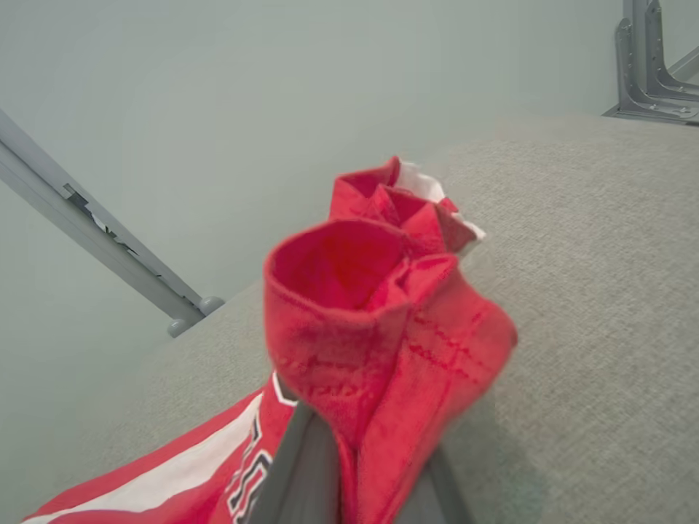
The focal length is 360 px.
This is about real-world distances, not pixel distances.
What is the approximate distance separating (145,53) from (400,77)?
1.196ft

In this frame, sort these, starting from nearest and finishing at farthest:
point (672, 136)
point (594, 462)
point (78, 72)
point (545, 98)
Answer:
1. point (594, 462)
2. point (672, 136)
3. point (78, 72)
4. point (545, 98)

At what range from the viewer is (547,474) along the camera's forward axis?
11.5cm

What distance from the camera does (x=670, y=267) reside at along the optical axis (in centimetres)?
15.0

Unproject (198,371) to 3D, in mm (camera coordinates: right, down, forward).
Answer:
(-112, 81, 262)

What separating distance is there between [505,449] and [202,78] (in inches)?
22.07

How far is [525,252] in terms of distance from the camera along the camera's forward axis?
0.197 metres

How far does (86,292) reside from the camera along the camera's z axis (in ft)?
1.866

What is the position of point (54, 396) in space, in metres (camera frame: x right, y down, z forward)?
(-0.522, 0.237, 0.614)

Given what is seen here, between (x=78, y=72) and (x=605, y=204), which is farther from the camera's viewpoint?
(x=78, y=72)

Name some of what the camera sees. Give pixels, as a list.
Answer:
- red garment (392, 321)

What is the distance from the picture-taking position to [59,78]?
45.7 centimetres

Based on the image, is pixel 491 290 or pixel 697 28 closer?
pixel 491 290

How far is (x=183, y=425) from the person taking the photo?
0.724 ft

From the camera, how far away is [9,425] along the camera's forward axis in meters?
0.603

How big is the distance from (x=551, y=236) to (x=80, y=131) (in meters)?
0.571

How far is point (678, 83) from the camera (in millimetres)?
676

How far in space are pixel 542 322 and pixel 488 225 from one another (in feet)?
0.288
